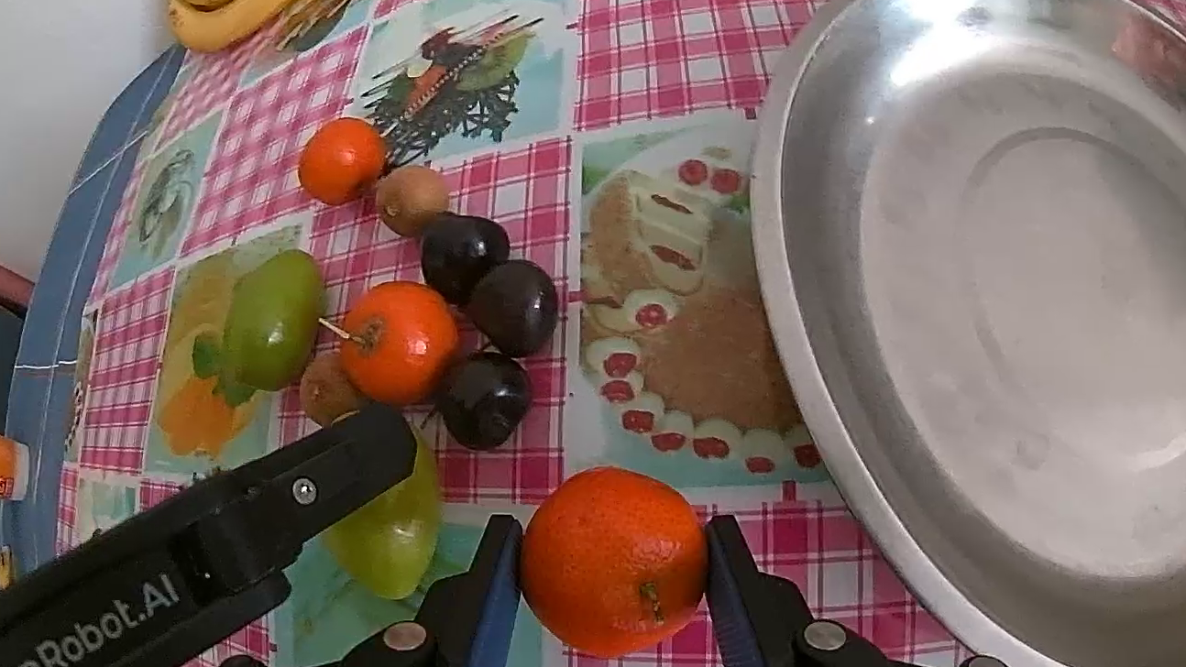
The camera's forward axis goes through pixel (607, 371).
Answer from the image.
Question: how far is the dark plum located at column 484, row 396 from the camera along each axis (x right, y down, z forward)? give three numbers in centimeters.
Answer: (-3.3, 0.2, 14.8)

